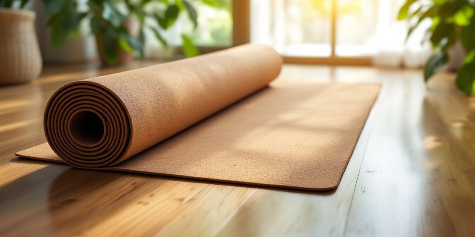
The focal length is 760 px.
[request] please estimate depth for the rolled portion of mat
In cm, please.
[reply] 118.4 centimeters.
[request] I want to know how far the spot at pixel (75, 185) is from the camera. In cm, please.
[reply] 107.3 centimeters.
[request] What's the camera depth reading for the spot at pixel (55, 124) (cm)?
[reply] 115.7 centimeters.
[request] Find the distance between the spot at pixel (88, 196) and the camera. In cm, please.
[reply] 103.6 centimeters.
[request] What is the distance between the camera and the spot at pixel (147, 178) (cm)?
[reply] 109.8 centimeters.
